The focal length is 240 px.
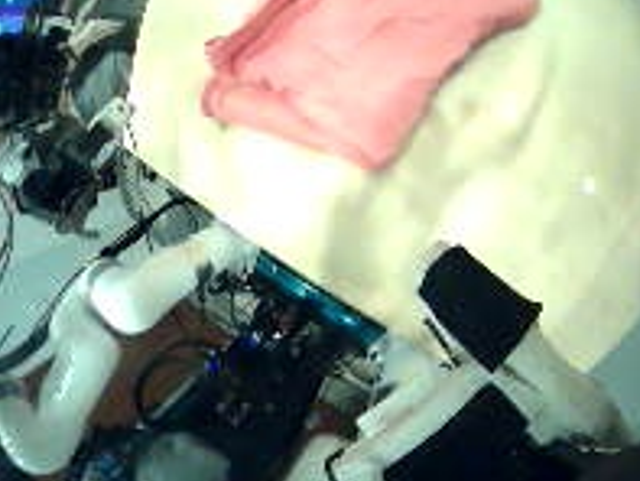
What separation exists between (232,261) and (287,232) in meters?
0.152

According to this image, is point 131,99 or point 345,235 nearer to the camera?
point 345,235

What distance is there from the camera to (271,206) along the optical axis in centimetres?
42.1

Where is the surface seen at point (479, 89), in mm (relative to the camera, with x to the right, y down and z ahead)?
(199, -177, 234)

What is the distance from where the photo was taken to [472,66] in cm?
22.5

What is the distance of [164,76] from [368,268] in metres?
0.569

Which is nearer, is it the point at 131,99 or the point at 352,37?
the point at 352,37

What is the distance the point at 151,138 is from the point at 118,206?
73.98 inches

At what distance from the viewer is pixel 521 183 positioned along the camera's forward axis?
259 mm

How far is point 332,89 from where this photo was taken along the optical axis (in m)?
0.251

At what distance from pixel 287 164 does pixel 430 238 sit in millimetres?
245

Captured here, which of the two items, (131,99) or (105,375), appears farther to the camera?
(131,99)

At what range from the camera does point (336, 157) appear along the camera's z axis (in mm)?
341

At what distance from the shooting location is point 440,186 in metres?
0.305

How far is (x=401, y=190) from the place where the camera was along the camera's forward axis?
1.071 feet

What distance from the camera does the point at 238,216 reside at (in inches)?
18.10

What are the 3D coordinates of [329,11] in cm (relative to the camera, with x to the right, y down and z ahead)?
(1.7, -27.2, 21.8)

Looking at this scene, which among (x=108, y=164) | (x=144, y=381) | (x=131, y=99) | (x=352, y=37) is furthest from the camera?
(x=108, y=164)

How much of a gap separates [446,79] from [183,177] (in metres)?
0.520

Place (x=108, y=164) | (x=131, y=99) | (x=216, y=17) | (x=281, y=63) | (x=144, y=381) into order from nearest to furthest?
(x=281, y=63), (x=216, y=17), (x=131, y=99), (x=144, y=381), (x=108, y=164)

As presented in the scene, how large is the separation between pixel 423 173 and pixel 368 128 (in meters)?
0.100

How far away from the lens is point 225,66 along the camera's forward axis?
0.273 metres

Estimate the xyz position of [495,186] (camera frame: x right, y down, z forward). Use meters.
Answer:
(0.229, -0.064, 0.275)
